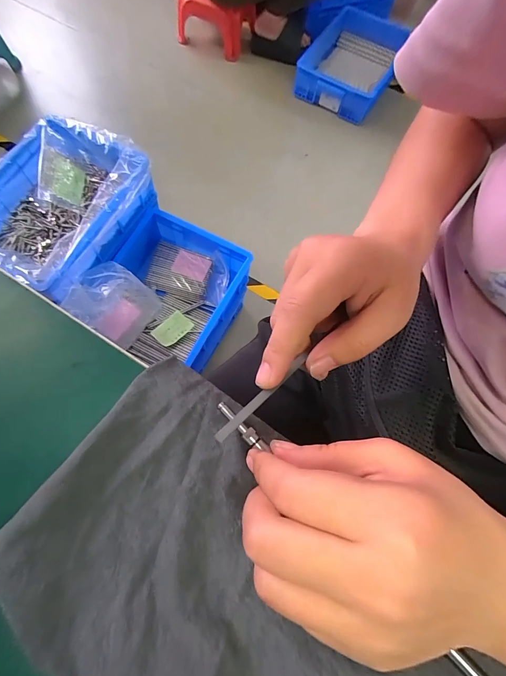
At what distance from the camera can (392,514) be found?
109 millimetres

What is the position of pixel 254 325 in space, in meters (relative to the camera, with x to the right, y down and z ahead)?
(-0.001, -0.035, 1.025)

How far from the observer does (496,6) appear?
18.2 cm

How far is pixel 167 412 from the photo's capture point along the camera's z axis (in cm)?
16.9

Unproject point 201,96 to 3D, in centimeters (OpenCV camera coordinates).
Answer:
(-19.9, -88.5, 125.2)

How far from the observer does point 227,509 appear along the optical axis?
0.157 metres

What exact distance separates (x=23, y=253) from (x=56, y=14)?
41.54 inches

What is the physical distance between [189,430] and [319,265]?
10.8 cm

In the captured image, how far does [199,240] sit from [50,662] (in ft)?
2.685

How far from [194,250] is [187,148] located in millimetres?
707

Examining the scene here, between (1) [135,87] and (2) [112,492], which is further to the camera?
(1) [135,87]

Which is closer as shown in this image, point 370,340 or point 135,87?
point 370,340

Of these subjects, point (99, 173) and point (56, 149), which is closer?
point (56, 149)

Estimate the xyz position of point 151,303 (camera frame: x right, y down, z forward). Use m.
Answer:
(-0.250, -0.080, 0.783)

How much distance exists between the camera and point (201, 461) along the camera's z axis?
0.535 ft

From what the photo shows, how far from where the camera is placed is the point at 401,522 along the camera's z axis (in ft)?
0.351

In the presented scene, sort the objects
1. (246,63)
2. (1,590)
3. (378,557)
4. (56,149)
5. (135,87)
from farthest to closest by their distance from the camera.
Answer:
(246,63) → (135,87) → (56,149) → (1,590) → (378,557)

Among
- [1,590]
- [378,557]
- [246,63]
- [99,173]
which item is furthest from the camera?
[246,63]

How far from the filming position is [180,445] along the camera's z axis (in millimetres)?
163

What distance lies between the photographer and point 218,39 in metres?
1.308

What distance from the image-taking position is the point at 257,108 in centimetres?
133.4

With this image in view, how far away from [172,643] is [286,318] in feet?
0.500
